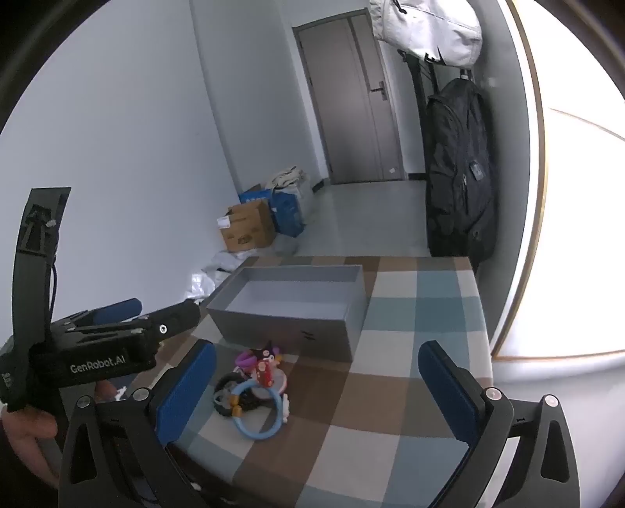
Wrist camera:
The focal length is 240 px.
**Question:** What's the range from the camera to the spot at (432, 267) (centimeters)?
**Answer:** 35.4cm

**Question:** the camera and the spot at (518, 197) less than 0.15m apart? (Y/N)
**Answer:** N

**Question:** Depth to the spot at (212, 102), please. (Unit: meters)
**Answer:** 1.126m

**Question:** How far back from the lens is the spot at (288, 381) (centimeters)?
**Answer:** 24.2cm

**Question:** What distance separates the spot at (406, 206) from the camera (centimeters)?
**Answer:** 172.9cm

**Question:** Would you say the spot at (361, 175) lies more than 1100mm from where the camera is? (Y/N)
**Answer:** Y

